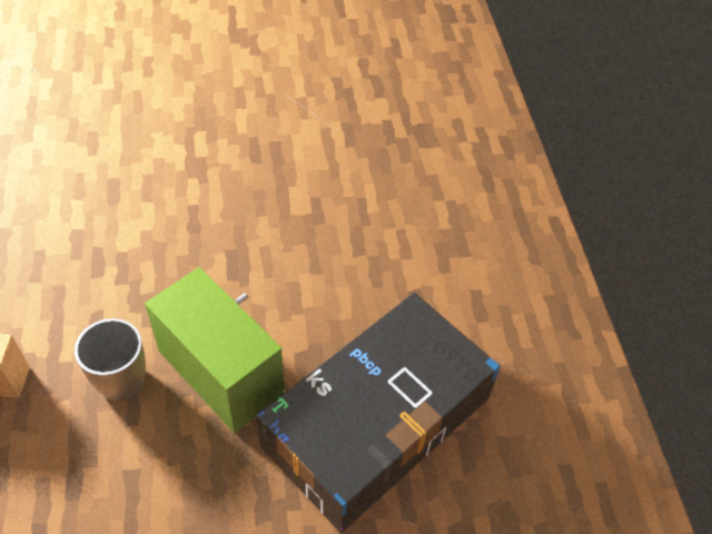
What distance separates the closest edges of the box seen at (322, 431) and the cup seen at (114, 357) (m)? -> ~0.10 metres
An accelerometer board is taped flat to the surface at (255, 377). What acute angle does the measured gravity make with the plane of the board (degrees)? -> ~0°
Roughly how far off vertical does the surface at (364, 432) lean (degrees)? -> ~90°
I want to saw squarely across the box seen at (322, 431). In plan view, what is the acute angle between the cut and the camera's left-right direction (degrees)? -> ~44°
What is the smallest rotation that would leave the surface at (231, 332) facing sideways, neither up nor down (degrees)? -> ~90°
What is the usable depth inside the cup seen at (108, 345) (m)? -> ~0.05 metres
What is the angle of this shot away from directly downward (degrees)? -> ~37°
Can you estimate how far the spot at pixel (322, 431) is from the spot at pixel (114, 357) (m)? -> ~0.19 metres
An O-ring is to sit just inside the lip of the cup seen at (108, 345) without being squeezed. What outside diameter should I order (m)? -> ~0.04 metres
